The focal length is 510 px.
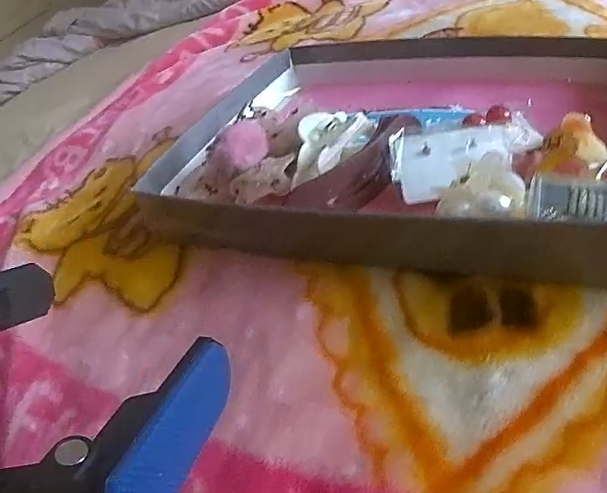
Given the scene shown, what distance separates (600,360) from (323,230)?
0.464 ft

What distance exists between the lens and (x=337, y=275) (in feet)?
0.86

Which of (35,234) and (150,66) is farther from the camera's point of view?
(150,66)

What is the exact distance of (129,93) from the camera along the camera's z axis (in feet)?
1.95

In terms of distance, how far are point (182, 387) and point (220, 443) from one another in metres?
0.13

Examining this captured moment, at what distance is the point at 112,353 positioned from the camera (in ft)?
0.91

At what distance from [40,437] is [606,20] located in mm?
614

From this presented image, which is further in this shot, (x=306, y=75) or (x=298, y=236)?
(x=306, y=75)

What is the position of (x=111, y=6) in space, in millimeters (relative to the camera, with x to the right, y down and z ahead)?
(-502, -554, 1080)

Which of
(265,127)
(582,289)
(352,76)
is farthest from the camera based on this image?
(352,76)

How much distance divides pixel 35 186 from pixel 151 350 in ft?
1.08

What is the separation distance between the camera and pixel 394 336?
230 millimetres

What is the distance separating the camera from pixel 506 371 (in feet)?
0.65

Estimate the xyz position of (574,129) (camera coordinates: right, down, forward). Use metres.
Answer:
(0.135, -0.059, 0.225)

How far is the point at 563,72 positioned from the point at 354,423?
0.31 meters

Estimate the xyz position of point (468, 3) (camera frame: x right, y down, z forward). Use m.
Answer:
(0.188, -0.294, 0.540)

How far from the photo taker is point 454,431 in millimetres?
188

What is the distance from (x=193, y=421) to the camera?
0.10m

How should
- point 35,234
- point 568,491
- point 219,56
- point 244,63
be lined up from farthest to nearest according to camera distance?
point 219,56
point 244,63
point 35,234
point 568,491

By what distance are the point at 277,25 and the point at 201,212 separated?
0.47m

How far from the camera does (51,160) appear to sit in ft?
1.71

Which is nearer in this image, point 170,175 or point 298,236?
point 298,236

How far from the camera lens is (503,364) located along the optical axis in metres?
0.20
